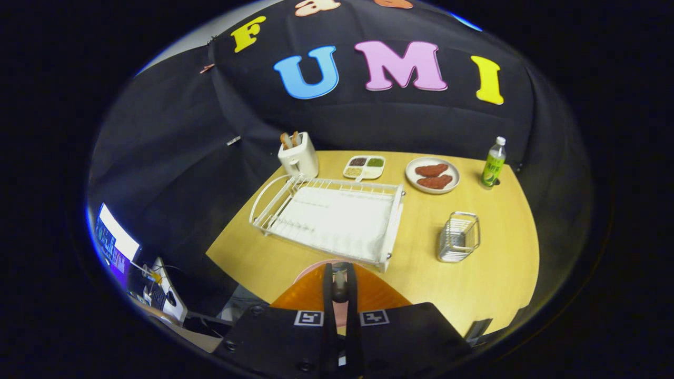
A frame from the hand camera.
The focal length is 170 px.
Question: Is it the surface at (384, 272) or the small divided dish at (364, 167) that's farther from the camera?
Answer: small divided dish at (364, 167)

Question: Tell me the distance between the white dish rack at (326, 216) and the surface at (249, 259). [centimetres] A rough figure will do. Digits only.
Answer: 29

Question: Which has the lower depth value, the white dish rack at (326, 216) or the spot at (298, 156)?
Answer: white dish rack

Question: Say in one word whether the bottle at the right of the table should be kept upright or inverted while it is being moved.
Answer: Upright

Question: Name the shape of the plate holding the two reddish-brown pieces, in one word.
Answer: Round

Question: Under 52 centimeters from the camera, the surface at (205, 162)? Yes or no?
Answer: no

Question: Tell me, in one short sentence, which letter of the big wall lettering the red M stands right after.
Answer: The M is pink or light purple rather than red, and it comes right after the U.

